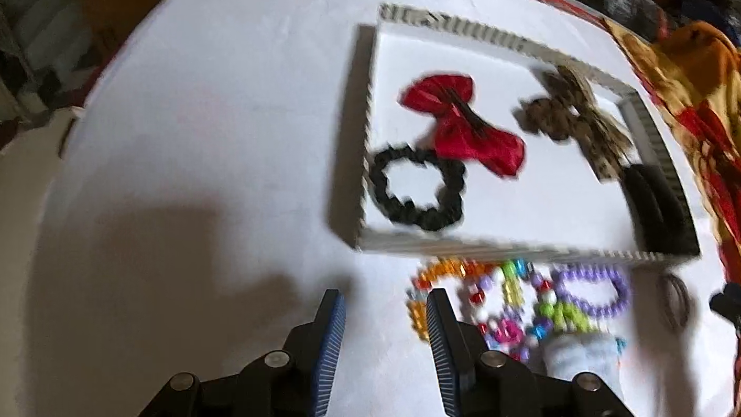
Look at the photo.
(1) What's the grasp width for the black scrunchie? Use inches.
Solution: 2.4 inches
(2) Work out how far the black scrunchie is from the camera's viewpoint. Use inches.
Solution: 7.6 inches
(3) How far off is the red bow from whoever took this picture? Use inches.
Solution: 8.3 inches
